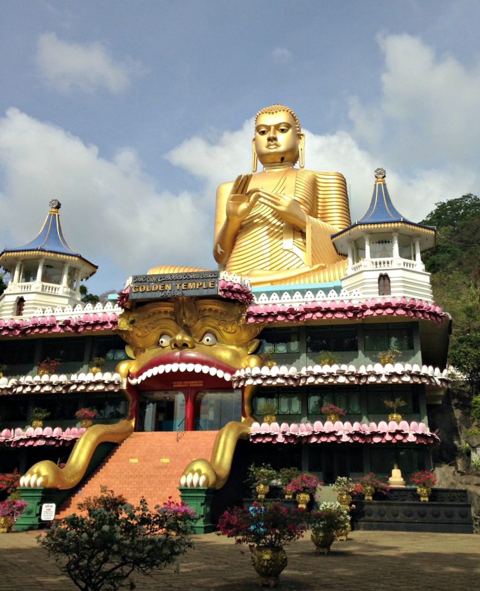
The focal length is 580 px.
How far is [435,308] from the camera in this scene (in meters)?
24.1

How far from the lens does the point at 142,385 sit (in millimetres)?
26469

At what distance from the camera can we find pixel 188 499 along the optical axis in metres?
18.5

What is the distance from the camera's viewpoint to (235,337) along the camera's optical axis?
2589 centimetres

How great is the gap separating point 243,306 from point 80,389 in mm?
8211

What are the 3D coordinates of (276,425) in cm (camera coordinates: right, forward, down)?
(145, 2328, 519)

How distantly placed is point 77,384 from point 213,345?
6358mm

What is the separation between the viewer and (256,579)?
1021cm

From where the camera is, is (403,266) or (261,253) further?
(261,253)

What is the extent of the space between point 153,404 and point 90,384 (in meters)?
3.25

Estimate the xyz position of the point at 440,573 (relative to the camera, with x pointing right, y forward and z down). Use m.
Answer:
(3.71, 10.73, 5.15)

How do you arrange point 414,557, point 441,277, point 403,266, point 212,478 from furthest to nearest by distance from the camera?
point 441,277
point 403,266
point 212,478
point 414,557

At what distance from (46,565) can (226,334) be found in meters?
15.1

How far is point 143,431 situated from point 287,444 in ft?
21.7

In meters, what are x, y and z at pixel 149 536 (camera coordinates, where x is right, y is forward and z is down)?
(-1.19, 7.64, 3.17)

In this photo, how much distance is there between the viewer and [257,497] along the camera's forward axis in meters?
21.1

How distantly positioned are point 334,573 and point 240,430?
12.4 metres

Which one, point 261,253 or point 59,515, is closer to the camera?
point 59,515

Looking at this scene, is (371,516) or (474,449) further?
(474,449)

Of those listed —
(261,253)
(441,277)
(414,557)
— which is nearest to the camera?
(414,557)

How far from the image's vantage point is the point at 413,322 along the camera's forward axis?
2492 centimetres

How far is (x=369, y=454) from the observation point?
2388 centimetres

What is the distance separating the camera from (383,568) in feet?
37.1
